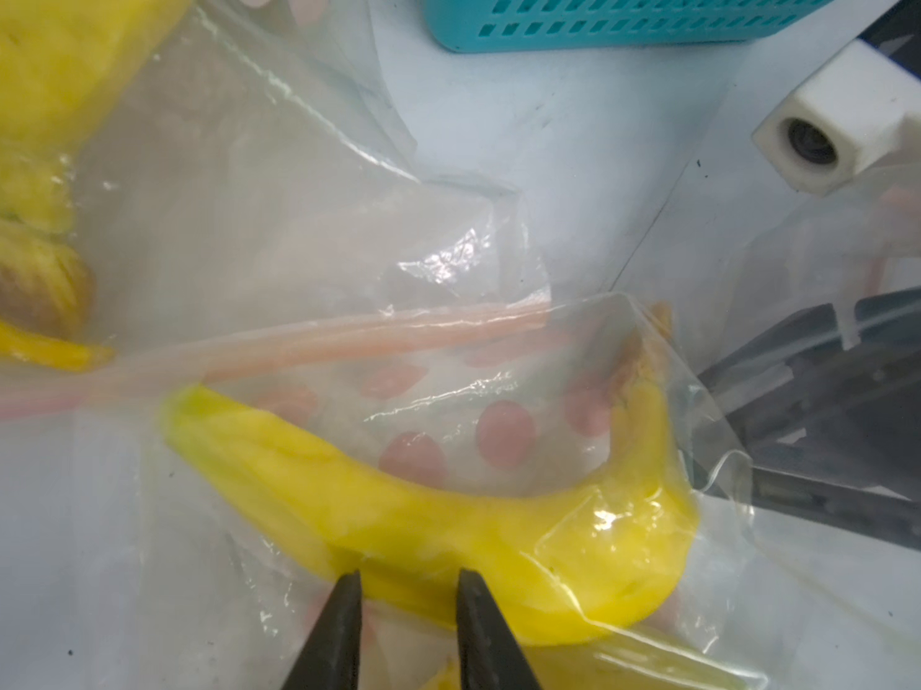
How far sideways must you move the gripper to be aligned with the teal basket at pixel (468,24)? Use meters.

0.023 m right

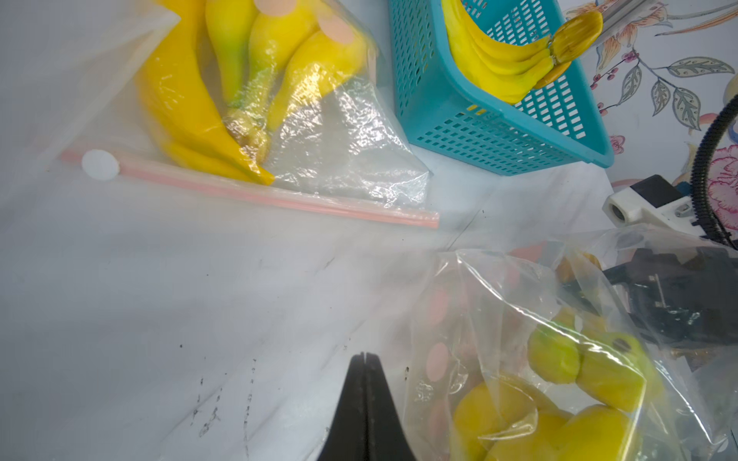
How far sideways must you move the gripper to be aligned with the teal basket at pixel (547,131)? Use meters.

0.160 m right

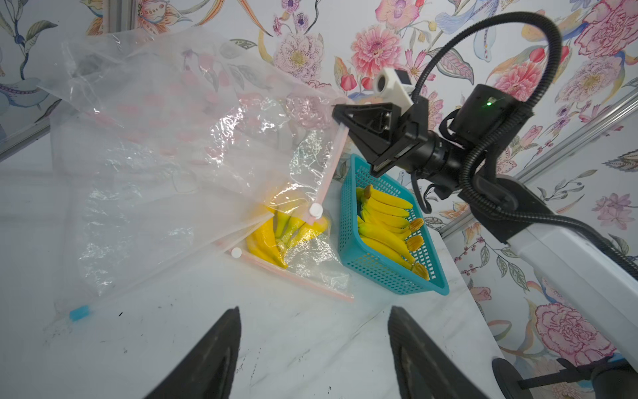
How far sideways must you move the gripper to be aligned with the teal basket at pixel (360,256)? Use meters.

0.091 m right

